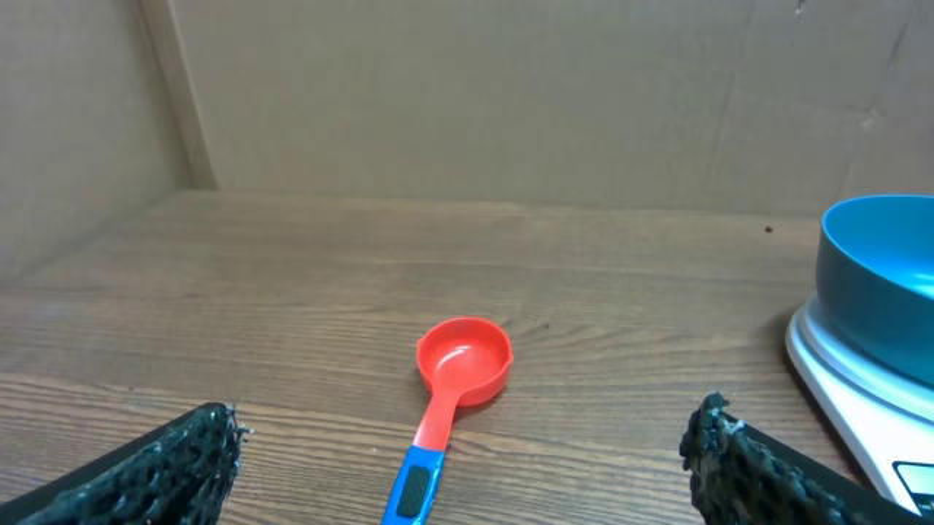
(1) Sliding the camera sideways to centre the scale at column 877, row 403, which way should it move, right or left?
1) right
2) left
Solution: 1
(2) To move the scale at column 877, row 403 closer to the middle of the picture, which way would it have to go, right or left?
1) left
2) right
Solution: 1
